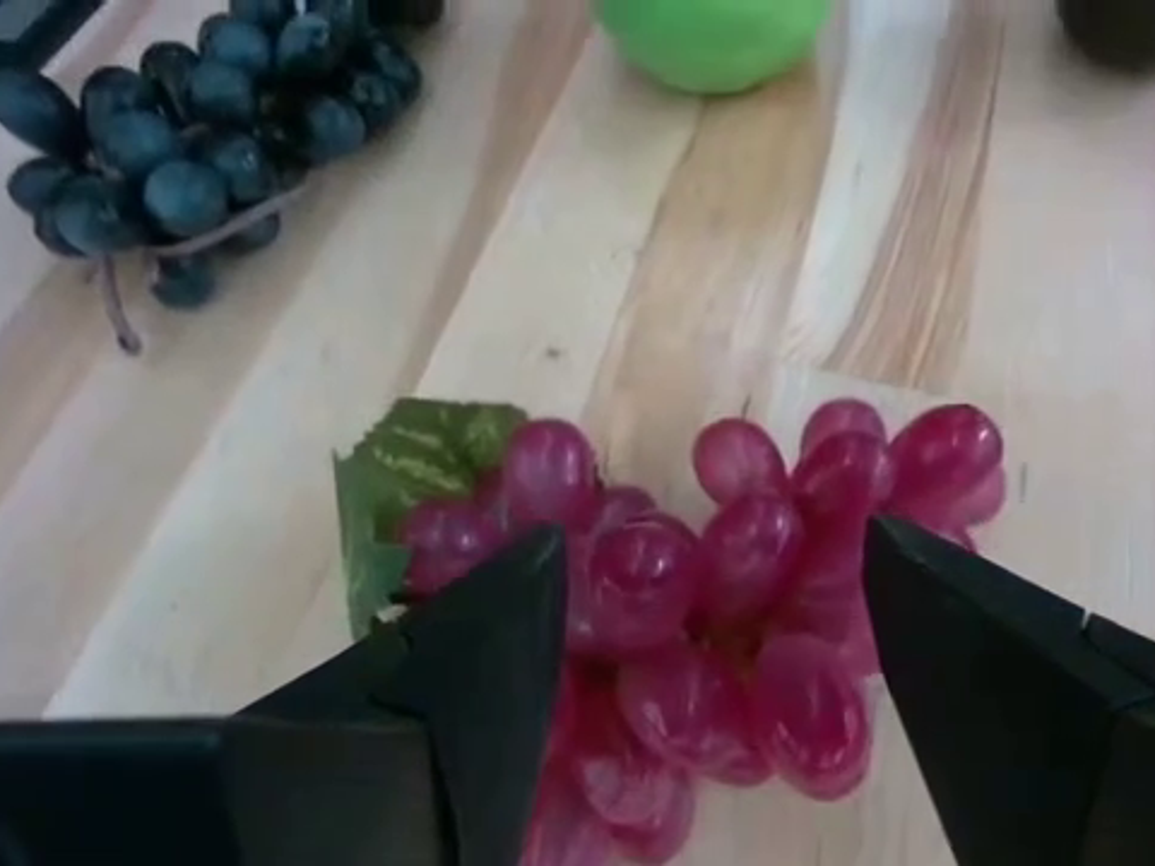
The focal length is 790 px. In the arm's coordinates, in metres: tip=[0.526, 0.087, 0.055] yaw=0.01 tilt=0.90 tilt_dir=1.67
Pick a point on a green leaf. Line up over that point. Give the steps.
Green leaf: pixel (429, 448)
Where the gripper would land: (736, 592)
Gap right in the image ≈ -0.055 m
Gap up in the image ≈ 0.030 m
Image right, in the arm's axes = (cos(yaw), sin(yaw)) = (cos(0.01), sin(0.01)) = (1.000, 0.010)
Image up, in the arm's axes = (-sin(yaw), cos(yaw)) = (-0.010, 1.000)
Move = gap right · image right + gap up · image up = -0.055 · (1.000, 0.010) + 0.030 · (-0.010, 1.000) = (-0.055, 0.029) m
Target = tip + move = (0.526, 0.087) + (-0.055, 0.029) = (0.471, 0.116) m
Distance to move = √((-0.055)² + 0.029²) = 0.062 m
Lined up before the move (within 0.02 m)? 0.062 ≥ 0.02, so no
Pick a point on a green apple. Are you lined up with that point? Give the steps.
Green apple: pixel (713, 46)
Where the gripper would land: (736, 592)
Gap right in the image ≈ 0.001 m
Gap up in the image ≈ 0.154 m
Image right, in the arm's axes = (cos(yaw), sin(yaw)) = (cos(0.01), sin(0.01)) = (1.000, 0.010)
Image up, in the arm's axes = (-sin(yaw), cos(yaw)) = (-0.010, 1.000)
Move = gap right · image right + gap up · image up = 0.001 · (1.000, 0.010) + 0.154 · (-0.010, 1.000) = (-0.001, 0.154) m
Target = tip + move = (0.526, 0.087) + (-0.001, 0.154) = (0.525, 0.241) m
Distance to move = √((-0.001)² + 0.154²) = 0.154 m
Lined up (within 0.02 m)? 0.154 ≥ 0.02, so no
